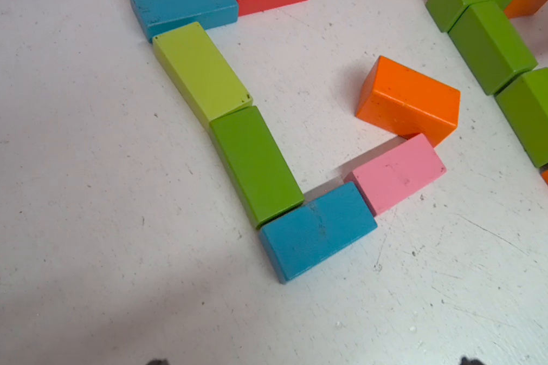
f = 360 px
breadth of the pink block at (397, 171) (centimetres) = 2.8
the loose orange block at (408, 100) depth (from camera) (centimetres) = 22.5
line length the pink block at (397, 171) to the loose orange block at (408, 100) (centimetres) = 4.2
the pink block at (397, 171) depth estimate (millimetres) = 220
